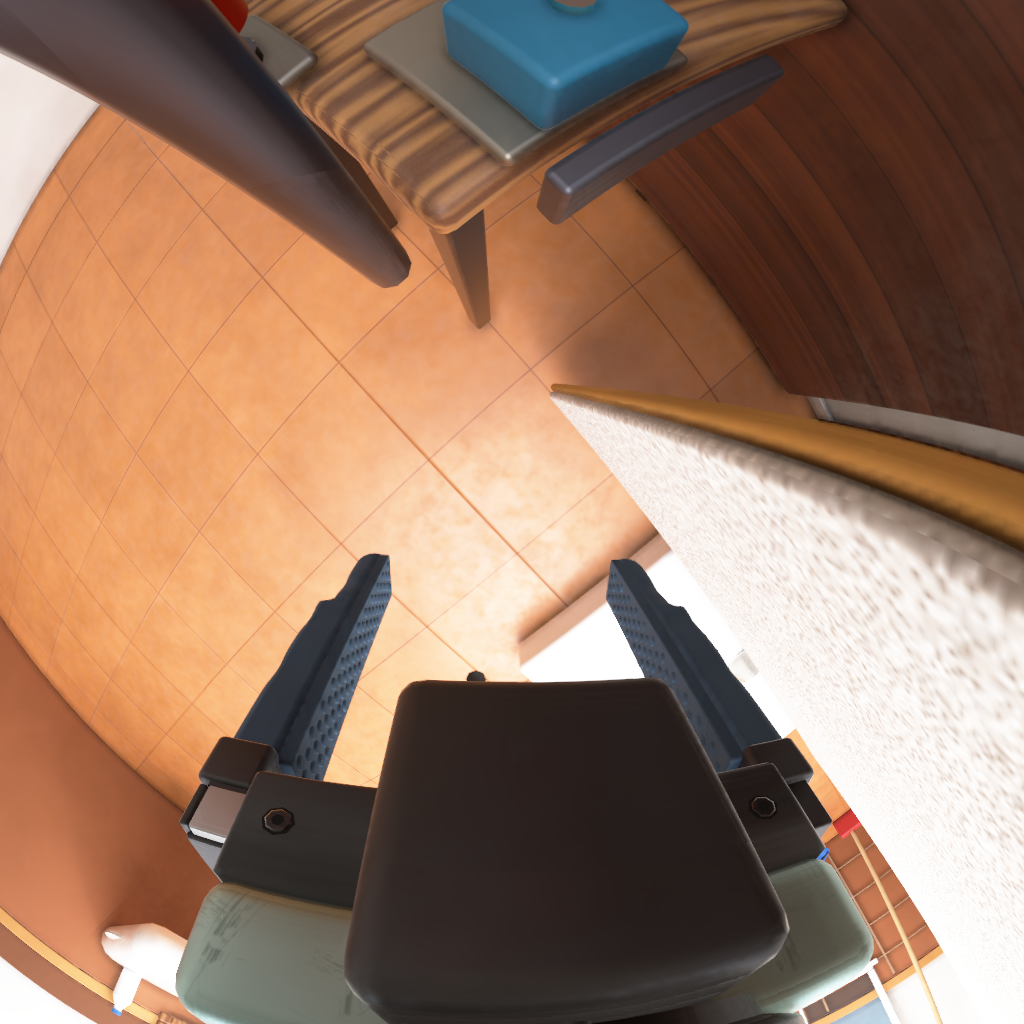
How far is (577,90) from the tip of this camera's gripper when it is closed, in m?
0.27

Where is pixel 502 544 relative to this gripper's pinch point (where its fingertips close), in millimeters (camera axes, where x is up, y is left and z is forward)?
(-59, 20, 1000)

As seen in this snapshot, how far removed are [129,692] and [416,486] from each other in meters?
1.56

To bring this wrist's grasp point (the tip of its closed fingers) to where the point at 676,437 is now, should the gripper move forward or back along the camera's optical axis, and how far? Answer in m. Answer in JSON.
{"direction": "forward", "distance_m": 0.106}

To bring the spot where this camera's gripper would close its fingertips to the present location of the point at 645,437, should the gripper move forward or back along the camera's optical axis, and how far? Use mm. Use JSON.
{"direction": "forward", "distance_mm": 185}

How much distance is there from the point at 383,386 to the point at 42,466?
1.41m

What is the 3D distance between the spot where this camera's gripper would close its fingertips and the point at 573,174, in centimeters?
19.6

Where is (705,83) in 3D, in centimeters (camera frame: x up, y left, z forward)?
(24.6, -11.1, 16.3)

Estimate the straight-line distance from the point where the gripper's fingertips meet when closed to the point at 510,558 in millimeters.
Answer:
1016

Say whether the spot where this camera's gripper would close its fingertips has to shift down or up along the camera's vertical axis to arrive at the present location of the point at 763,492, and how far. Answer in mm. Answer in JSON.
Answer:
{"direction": "up", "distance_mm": 33}

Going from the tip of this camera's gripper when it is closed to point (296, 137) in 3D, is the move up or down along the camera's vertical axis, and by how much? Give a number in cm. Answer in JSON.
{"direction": "up", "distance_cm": 12.6}

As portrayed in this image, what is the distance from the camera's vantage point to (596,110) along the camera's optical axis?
22.0 centimetres

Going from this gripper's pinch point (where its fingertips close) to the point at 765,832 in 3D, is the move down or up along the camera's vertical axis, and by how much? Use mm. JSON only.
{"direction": "down", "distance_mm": 20}

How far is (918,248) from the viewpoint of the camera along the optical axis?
14.54 inches

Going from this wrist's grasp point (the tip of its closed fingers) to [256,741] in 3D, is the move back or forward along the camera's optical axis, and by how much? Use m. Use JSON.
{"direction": "back", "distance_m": 0.098}

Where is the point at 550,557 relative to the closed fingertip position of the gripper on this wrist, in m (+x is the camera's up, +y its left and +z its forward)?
(-0.094, -0.104, 1.015)

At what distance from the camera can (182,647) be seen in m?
1.24

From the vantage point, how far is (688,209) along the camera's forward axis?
0.80 metres

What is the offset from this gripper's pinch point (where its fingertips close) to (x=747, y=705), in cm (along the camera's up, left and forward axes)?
(-1.8, -5.6, -8.2)

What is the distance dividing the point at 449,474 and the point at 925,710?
1051 millimetres
